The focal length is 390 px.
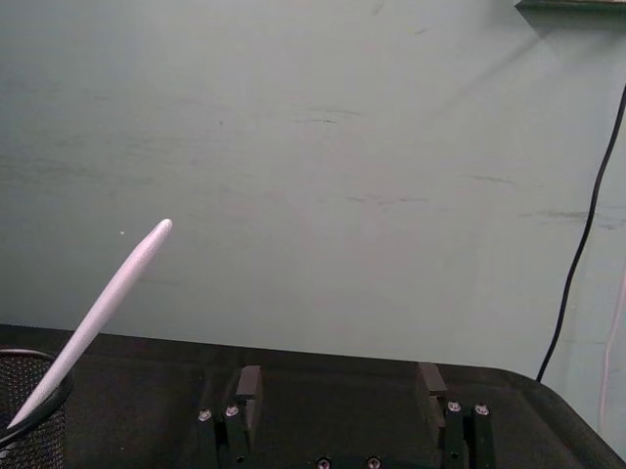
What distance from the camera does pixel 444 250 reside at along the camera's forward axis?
2.334 ft

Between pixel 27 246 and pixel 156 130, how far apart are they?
34.1cm

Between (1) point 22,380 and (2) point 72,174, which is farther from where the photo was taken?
(2) point 72,174

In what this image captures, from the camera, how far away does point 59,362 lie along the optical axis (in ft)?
0.550

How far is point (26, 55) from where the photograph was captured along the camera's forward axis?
2.131 feet

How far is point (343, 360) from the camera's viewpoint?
41.1cm

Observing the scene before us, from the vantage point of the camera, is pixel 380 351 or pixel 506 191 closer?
pixel 506 191

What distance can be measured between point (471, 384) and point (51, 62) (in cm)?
80.3

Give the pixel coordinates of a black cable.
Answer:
[574,264]

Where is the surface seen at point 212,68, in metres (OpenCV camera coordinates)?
(-0.169, -0.282, 0.649)

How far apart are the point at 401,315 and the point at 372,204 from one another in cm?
22.3

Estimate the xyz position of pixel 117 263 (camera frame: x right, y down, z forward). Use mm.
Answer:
(-369, 54, 728)

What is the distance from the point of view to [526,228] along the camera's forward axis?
700mm

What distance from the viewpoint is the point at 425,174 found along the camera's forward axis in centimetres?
68.2

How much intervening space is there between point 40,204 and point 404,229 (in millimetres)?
673

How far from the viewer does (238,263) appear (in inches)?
28.47

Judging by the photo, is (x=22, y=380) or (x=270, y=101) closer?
(x=22, y=380)

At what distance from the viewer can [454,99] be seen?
65.3 centimetres
